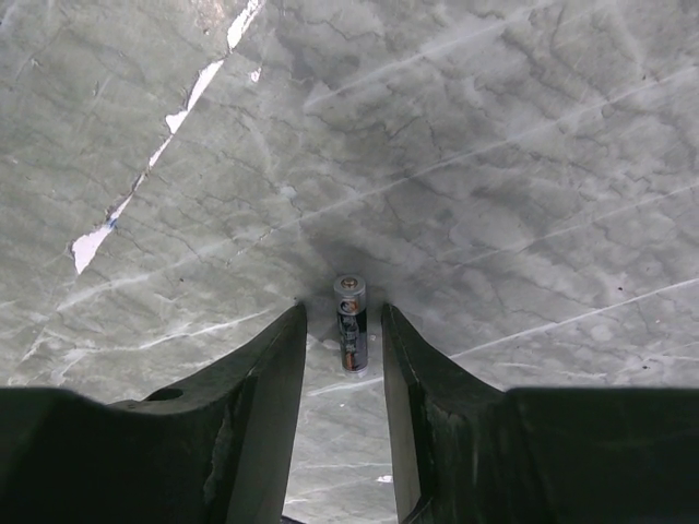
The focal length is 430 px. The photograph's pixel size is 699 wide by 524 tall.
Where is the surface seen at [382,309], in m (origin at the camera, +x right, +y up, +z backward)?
(0.008, -0.017, -0.143)

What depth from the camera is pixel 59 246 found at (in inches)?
5.23

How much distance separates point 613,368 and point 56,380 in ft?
0.737

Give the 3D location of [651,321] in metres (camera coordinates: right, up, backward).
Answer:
(0.106, -0.022, -0.153)

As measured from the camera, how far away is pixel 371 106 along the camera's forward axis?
0.350ft

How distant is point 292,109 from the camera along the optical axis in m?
0.107

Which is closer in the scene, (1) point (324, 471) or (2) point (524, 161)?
(2) point (524, 161)

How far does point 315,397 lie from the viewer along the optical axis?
18.0 cm

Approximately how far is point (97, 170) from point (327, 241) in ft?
0.218

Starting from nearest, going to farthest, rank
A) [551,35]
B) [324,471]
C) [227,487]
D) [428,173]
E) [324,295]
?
[227,487], [551,35], [428,173], [324,295], [324,471]

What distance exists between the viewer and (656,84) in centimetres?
10.3

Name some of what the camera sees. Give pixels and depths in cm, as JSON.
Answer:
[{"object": "batteries", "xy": [350, 323], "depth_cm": 14.5}]

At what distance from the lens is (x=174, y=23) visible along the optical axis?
0.095 metres

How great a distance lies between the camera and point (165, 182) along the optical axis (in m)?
0.120

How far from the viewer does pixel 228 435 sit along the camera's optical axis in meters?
0.065

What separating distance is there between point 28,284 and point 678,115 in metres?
0.200

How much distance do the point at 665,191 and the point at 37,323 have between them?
21.1 cm

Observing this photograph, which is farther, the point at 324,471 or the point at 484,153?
the point at 324,471
